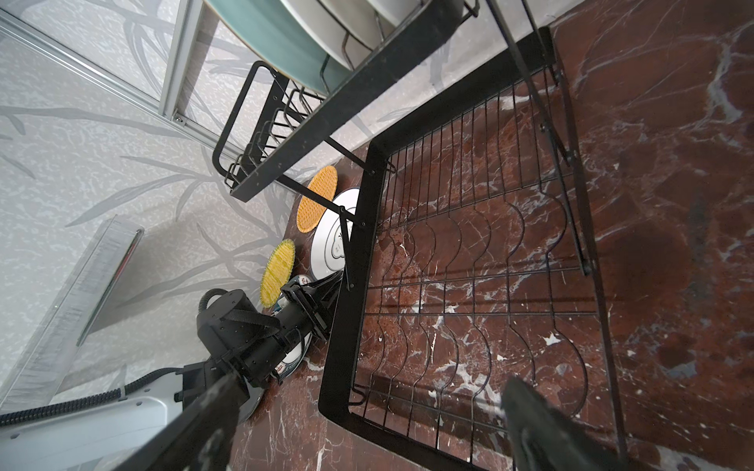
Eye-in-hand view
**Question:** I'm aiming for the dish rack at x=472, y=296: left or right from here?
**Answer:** Right.

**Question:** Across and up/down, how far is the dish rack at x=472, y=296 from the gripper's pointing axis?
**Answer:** Right by 0.121 m; down by 0.111 m.

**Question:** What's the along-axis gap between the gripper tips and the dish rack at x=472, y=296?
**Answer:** 0.189 m.

